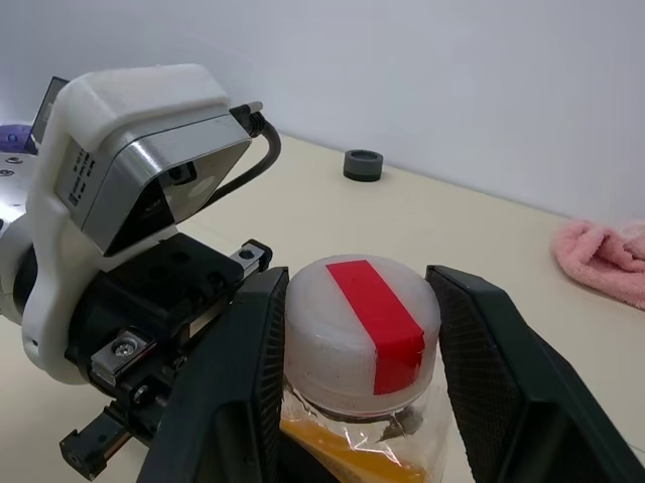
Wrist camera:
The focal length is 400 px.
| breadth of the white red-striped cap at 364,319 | 3.3 cm |
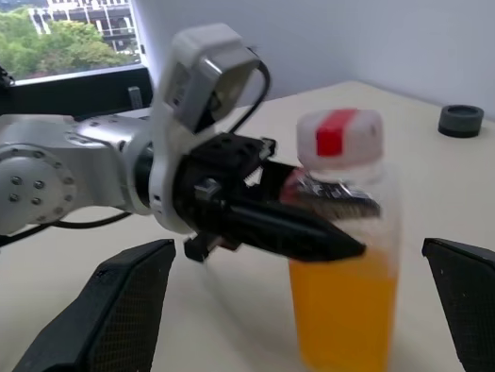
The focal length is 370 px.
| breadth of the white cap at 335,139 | 2.6 cm |
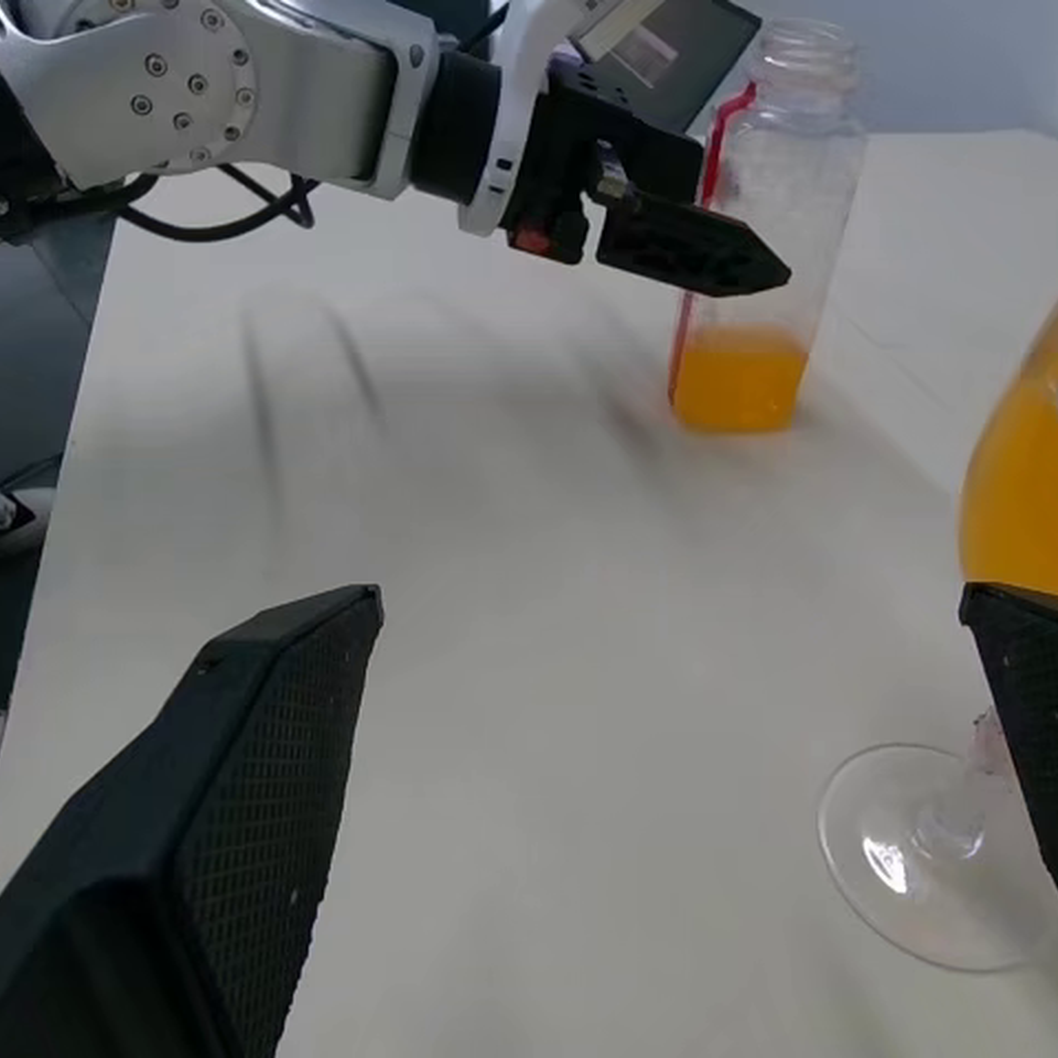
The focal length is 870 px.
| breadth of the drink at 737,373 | 5.4 cm |
